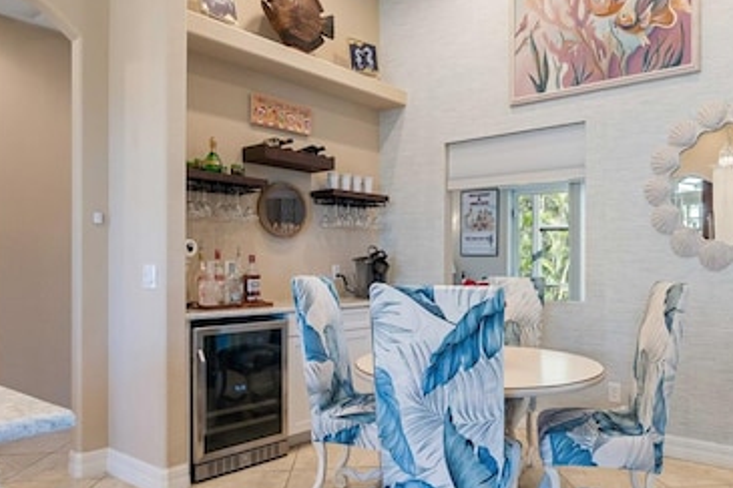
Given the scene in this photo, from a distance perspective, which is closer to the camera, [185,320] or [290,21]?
[185,320]

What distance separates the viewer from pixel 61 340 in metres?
4.60

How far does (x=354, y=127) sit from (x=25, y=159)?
2453mm

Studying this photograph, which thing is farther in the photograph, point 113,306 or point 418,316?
point 113,306

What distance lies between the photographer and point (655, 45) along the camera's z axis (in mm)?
3339

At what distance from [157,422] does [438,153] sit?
2781 mm

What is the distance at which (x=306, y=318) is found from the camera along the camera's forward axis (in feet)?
8.61

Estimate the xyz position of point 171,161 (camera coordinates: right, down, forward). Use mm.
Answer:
(-964, -408, 3002)

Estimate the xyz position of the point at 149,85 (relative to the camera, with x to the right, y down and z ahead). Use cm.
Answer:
(-110, -82, 311)

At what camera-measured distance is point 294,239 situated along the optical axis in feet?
14.0

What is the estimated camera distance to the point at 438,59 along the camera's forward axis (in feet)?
14.8

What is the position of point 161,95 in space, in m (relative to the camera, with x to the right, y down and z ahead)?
(-1.01, -0.75, 3.03)

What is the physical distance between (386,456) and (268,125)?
9.46 feet

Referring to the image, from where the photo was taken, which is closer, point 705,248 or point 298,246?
point 705,248

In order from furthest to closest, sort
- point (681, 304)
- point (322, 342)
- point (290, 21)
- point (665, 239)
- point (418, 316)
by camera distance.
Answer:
point (290, 21) > point (665, 239) > point (322, 342) > point (681, 304) > point (418, 316)

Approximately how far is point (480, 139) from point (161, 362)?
272 centimetres

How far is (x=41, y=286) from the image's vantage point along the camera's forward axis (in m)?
4.56

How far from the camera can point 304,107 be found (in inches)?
172

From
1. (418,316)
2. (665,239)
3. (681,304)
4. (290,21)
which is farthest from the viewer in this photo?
(290,21)

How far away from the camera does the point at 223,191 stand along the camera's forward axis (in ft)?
12.6

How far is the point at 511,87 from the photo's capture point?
4036mm

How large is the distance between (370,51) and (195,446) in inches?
130

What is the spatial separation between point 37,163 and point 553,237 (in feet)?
12.8
